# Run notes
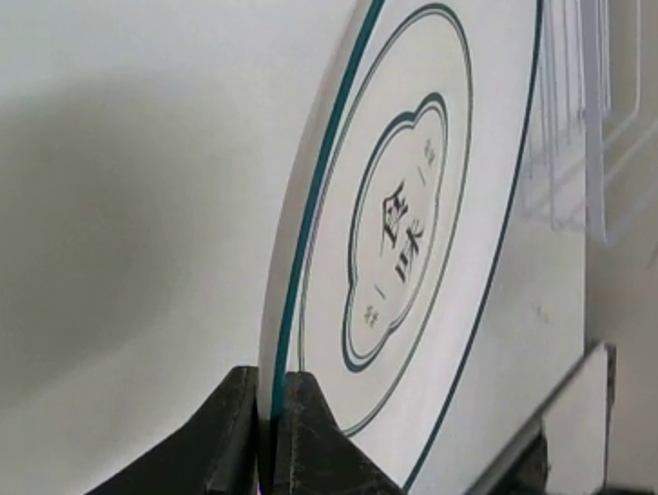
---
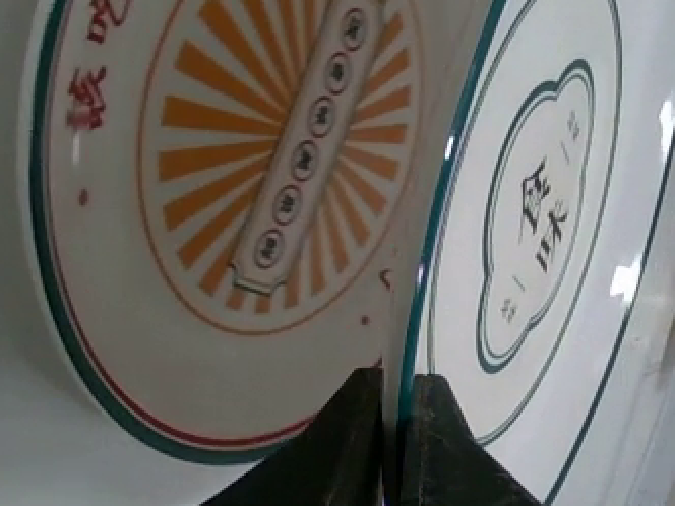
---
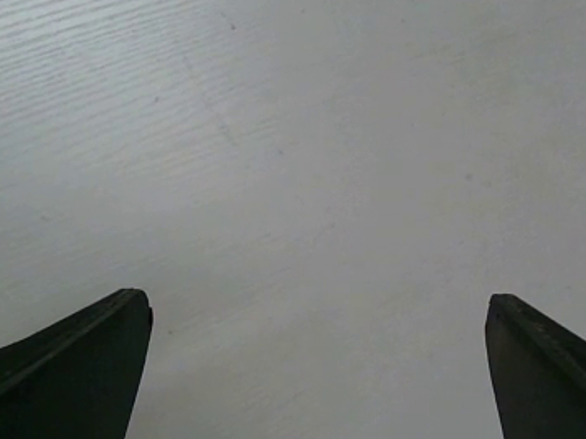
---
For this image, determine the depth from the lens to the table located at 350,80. ~38.6 cm.
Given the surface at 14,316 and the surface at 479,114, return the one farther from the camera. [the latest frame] The surface at 479,114.
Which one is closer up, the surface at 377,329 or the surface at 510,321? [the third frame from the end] The surface at 377,329.
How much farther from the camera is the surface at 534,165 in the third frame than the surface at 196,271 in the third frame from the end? 6.2 cm.
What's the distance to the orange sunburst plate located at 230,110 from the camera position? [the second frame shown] ~19.1 cm.
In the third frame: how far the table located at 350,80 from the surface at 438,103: ~6.3 cm.
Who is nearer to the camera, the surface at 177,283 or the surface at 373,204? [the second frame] The surface at 177,283.
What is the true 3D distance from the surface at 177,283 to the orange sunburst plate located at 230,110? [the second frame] ~4.2 cm.
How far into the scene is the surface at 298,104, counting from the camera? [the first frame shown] ~43.1 cm.
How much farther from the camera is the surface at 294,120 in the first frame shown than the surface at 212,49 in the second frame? 24.7 cm.
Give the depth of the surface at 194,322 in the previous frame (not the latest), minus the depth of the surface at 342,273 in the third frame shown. -19.2 cm.
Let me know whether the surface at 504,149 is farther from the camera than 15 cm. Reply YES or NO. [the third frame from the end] YES.
